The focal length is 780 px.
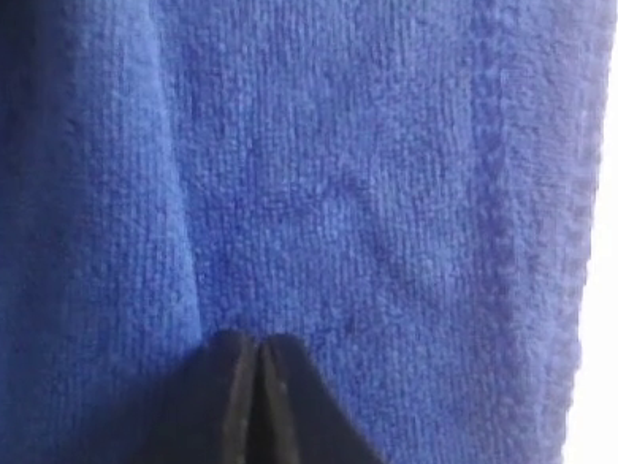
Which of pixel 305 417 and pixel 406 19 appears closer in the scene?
pixel 305 417

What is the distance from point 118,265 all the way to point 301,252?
0.102 feet

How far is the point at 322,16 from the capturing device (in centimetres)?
12.4

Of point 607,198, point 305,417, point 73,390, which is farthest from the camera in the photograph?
point 607,198

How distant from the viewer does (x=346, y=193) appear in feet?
0.422

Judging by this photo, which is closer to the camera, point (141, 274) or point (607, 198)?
point (141, 274)

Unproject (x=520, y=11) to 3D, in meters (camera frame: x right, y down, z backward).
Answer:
(0.035, -0.037, -0.131)

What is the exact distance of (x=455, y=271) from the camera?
133 mm

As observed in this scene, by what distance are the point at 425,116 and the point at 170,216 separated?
0.045 metres

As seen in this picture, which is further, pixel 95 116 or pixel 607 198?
pixel 607 198

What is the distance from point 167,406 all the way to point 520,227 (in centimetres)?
6.5

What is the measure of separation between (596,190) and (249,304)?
0.063 meters

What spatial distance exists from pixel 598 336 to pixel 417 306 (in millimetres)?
38

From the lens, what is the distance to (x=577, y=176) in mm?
136

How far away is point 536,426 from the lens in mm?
137

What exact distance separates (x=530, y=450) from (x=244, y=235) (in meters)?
0.060

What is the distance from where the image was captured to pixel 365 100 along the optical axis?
5.01 inches

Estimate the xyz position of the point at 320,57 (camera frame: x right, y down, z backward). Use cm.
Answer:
(0.2, -2.8, -12.5)

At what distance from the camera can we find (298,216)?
12.7 cm

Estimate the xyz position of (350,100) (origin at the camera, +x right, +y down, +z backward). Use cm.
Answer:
(0.7, -2.1, -12.7)

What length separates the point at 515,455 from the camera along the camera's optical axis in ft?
0.447

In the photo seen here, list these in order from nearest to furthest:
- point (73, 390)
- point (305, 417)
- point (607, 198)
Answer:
point (305, 417), point (73, 390), point (607, 198)

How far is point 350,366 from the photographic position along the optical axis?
0.131 metres
